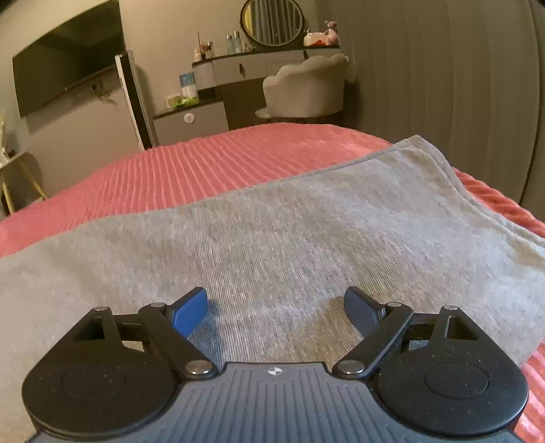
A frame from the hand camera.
depth reading for the grey chair at column 306, row 87	1.24 metres
the bed at column 201, row 163 camera range	0.42 metres
depth of the point at column 431, row 133	0.99 metres
the point at column 379, row 70 depth	1.18 metres
the pants at column 272, row 232 distance from lens	0.19 metres
